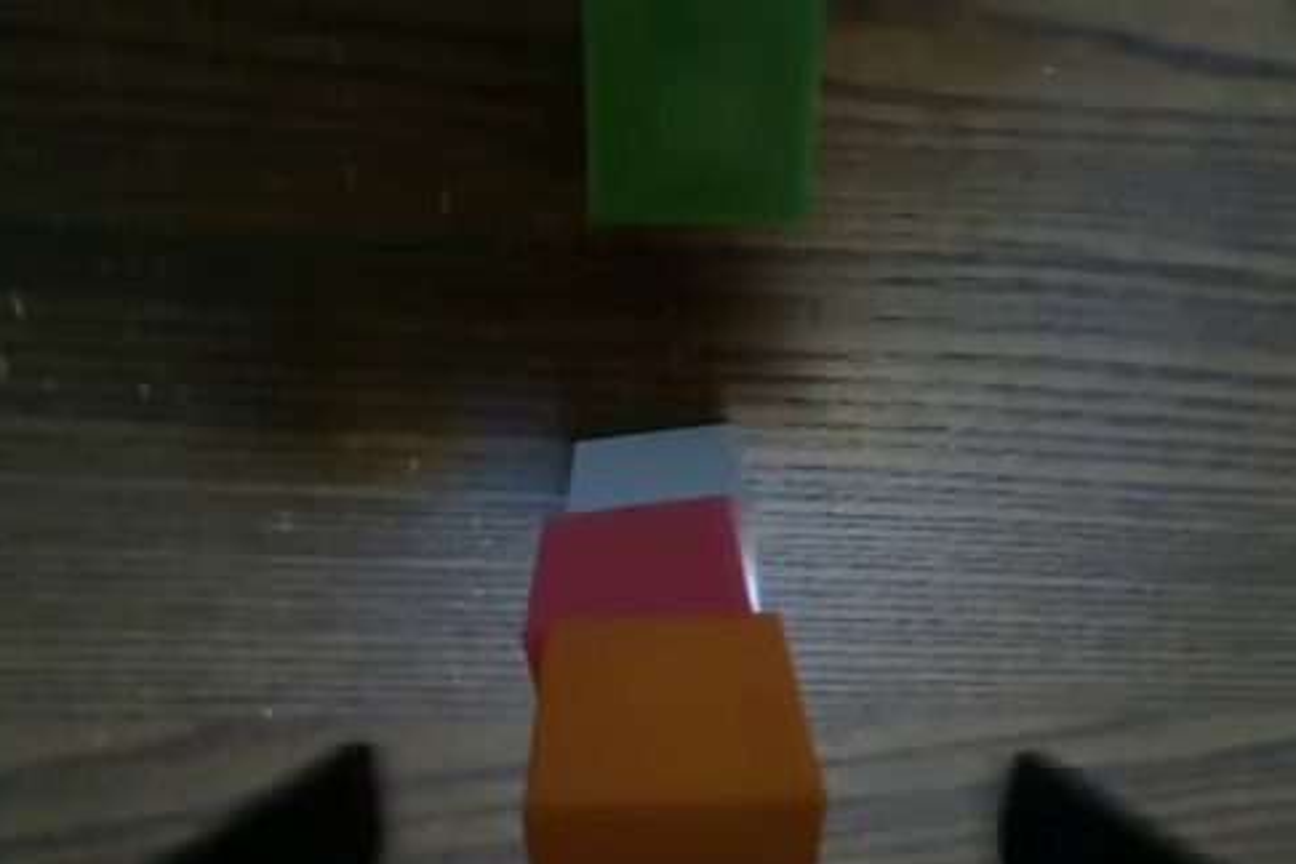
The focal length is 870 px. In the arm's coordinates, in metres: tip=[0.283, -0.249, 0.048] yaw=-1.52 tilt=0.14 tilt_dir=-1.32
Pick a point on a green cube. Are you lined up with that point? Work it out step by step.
Green cube: pixel (702, 65)
Spot straight below the gripper: (681, 801)
Gap right in the picture ≈ 0.006 m
Gap up in the picture ≈ 0.075 m
Picture right, in the arm's axes = (cos(yaw), sin(yaw)) = (cos(-1.52), sin(-1.52)) = (0.051, -0.999)
Picture up, in the arm's axes = (-sin(yaw), cos(yaw)) = (0.999, 0.051)
Move = gap right × picture right + gap up × picture up = 0.006 × (0.051, -0.999) + 0.075 × (0.999, 0.051) = (0.075, -0.002) m
Target = tip + move = (0.283, -0.249) + (0.075, -0.002) = (0.358, -0.251) m
Distance to move = √(0.075² + (-0.002)²) = 0.075 m
Lined up (within 0.02 m)? 0.075 ≥ 0.02, so no
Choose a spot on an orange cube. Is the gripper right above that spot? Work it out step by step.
Orange cube: pixel (673, 772)
Spot straight below the gripper: (681, 801)
Gap right in the picture ≈ -0.001 m
Gap up in the picture ≈ 0.017 m
Picture right, in the arm's axes = (cos(yaw), sin(yaw)) = (cos(-1.52), sin(-1.52)) = (0.051, -0.999)
Picture up, in the arm's axes = (-sin(yaw), cos(yaw)) = (0.999, 0.051)
Move = gap right × picture right + gap up × picture up = -0.001 × (0.051, -0.999) + 0.017 × (0.999, 0.051) = (0.017, 0.002) m
Target = tip + move = (0.283, -0.249) + (0.017, 0.002) = (0.300, -0.247) m
Distance to move = √(0.017² + 0.002²) = 0.017 m
Lined up (within 0.02 m)? 0.017 < 0.02, so yes
